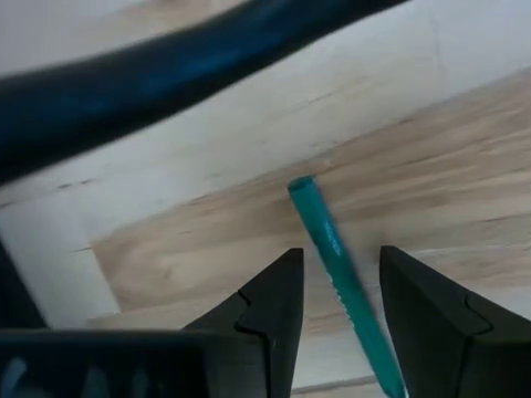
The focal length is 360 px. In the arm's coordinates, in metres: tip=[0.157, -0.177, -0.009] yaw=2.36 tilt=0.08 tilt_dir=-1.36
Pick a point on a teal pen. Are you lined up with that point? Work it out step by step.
Teal pen: at (335, 271)
Spot straight below the gripper: (343, 256)
Offset right in the image ≈ -0.003 m
Offset up in the image ≈ -0.006 m
Image right, in the arm's axes = (cos(yaw), sin(yaw)) = (cos(2.36), sin(2.36)) = (-0.710, 0.704)
Image up, in the arm's axes = (-sin(yaw), cos(yaw)) = (-0.704, -0.710)
Move = offset right × image right + offset up × image up = -0.003 × (-0.710, 0.704) + (-0.006) × (-0.704, -0.710) = (0.006, 0.002) m
Target = tip + move = (0.157, -0.177) + (0.006, 0.002) = (0.163, -0.175) m
Length of the move = √(0.006² + 0.002²) = 0.006 m
Lined up (within 0.02 m)? 0.006 < 0.02, so yes
